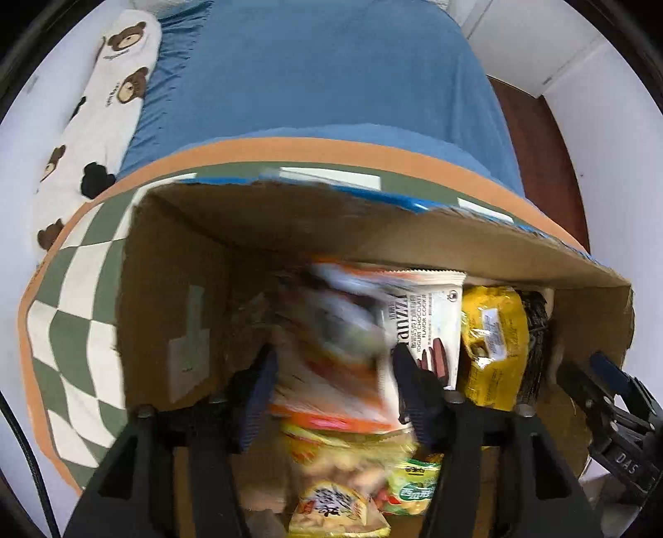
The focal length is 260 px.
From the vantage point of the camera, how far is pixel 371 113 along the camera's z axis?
0.514 m

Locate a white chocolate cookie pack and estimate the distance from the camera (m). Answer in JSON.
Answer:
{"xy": [431, 327], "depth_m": 0.145}

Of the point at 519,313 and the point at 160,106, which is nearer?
the point at 519,313

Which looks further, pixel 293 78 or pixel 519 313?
pixel 293 78

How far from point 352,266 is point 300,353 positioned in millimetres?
55

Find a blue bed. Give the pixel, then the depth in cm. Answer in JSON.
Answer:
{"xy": [323, 75], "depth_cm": 51.2}

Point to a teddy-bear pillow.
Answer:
(104, 104)

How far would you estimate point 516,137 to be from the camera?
102.6 centimetres

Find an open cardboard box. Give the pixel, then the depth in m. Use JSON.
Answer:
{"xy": [373, 232], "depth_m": 0.094}

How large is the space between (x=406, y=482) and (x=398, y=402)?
79mm

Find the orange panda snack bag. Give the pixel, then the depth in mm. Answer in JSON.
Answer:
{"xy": [327, 339], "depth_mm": 133}

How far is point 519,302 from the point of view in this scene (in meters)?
0.155

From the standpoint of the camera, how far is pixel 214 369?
135mm

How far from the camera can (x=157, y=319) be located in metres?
0.077

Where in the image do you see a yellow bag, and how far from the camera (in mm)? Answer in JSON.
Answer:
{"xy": [493, 339], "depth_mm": 148}

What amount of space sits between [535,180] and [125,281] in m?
1.642

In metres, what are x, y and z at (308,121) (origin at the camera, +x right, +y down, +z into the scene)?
(-0.054, -0.362, 0.509)

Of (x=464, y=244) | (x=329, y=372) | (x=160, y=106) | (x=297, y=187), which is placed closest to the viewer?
(x=297, y=187)

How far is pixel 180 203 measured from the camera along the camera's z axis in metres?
0.070

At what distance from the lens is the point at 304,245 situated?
0.123 meters

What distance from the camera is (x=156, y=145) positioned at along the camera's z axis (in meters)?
0.490

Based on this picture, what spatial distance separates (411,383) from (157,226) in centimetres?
10.7

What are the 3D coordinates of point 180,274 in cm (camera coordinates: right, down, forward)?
(-6.1, -0.2, 9.1)
